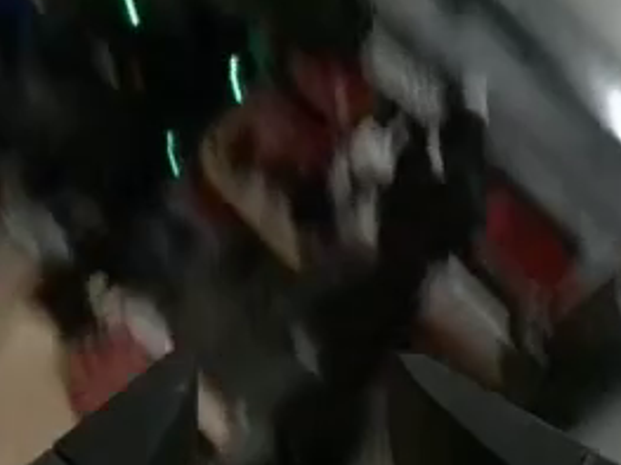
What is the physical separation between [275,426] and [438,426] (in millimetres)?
695

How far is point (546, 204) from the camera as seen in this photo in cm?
472.4

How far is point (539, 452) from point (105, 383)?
0.581 m

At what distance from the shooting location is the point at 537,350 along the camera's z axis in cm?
480.1

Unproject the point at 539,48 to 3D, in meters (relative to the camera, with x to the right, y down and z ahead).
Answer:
(1.283, -1.043, 4.542)

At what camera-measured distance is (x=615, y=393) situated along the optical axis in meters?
4.800

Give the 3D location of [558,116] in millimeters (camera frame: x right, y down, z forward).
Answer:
(1421, -668, 4643)

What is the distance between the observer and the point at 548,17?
14.387ft

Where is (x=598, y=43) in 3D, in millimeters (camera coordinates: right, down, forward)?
(1511, -999, 4272)

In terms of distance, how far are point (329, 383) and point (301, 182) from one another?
89.21 inches

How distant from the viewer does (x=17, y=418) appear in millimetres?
539

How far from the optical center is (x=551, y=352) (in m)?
4.803

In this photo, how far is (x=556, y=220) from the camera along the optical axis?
186.11 inches

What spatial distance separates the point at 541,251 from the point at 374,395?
4250 millimetres

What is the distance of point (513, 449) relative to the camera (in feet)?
0.249

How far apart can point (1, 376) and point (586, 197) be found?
4.535 m

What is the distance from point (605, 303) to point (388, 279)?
4.463m

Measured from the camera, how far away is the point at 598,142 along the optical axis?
4647mm
